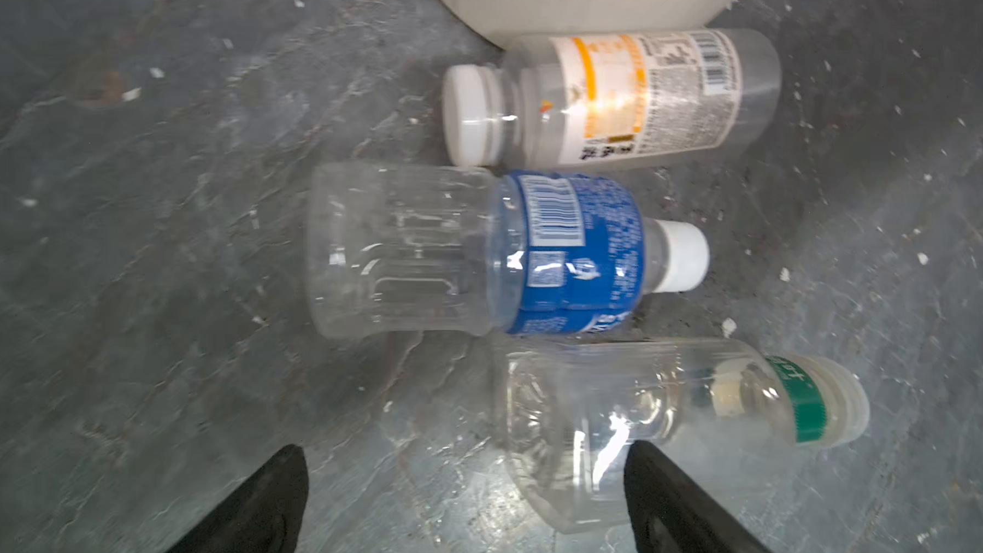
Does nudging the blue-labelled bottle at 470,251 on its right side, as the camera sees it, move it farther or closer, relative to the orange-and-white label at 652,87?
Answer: Farther.
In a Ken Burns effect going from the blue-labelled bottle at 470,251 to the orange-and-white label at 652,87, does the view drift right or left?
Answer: Right.
